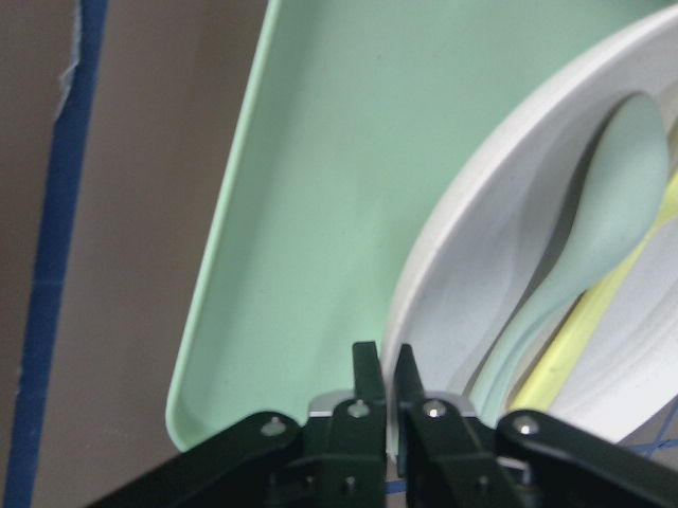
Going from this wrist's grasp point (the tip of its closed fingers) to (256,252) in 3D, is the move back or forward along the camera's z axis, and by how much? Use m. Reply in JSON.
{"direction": "forward", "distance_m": 0.051}

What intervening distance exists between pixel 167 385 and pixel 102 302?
50 mm

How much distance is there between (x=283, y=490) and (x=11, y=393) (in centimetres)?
14.8

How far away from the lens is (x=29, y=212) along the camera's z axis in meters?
0.174

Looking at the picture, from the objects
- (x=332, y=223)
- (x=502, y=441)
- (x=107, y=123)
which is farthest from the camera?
(x=332, y=223)

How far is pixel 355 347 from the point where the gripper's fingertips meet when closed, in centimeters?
1.6

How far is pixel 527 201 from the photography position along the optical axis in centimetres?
15.6

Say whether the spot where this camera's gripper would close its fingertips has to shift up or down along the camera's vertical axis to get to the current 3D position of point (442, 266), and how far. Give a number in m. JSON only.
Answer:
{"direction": "up", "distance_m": 0.034}

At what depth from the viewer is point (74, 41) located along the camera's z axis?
0.521 ft

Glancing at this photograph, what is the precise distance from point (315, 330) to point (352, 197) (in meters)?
0.067

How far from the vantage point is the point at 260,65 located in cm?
18.0

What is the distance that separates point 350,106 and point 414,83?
3.0 cm

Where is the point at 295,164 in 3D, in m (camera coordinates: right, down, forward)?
(-0.021, -0.036, 0.202)

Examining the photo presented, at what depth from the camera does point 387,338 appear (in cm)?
14.0

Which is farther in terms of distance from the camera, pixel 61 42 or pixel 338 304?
pixel 338 304

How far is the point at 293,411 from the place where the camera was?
248mm

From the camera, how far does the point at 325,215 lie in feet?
0.714

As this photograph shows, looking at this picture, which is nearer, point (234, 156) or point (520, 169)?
point (520, 169)

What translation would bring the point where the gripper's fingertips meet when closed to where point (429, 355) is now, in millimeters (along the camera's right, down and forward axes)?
(18, -2, 19)

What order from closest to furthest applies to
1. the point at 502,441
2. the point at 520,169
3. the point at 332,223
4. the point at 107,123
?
the point at 502,441
the point at 520,169
the point at 107,123
the point at 332,223

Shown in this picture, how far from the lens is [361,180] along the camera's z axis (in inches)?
8.58

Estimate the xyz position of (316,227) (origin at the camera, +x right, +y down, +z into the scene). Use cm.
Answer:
(-1.4, -1.1, 21.8)

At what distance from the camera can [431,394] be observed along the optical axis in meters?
0.121

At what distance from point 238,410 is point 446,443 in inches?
6.20

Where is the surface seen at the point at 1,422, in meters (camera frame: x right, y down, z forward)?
(-0.138, 0.068, 0.197)

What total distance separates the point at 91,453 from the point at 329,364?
11.3cm
